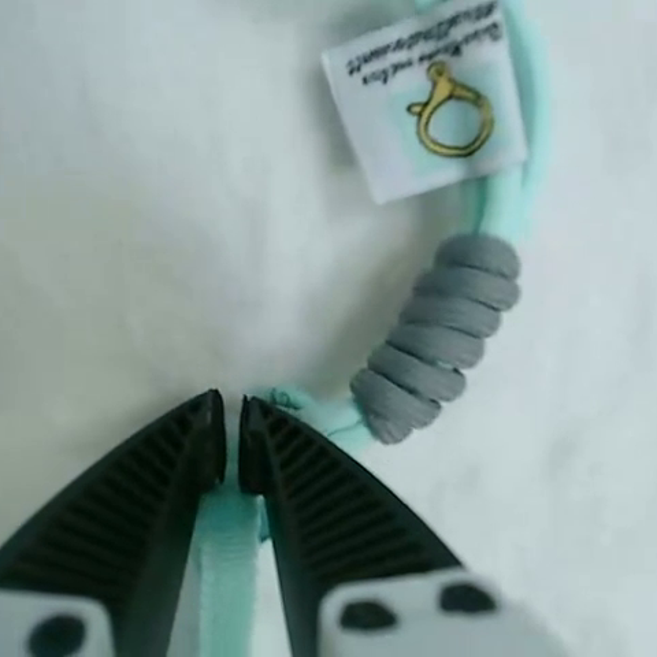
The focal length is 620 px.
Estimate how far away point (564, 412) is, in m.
0.130
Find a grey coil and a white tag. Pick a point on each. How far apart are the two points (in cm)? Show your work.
Grey coil: at (440, 336), depth ≈ 11.8 cm
White tag: at (426, 103), depth ≈ 11.6 cm
Gap across the image ≈ 4.4 cm
Depth gap = 11.8 − 11.6 = 0.2 cm
Total distance = √(gap across the image² + depth gap²) = √(4.4² + 0.2²) = 4.4 cm
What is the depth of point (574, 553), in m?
0.138
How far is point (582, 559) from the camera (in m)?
0.139
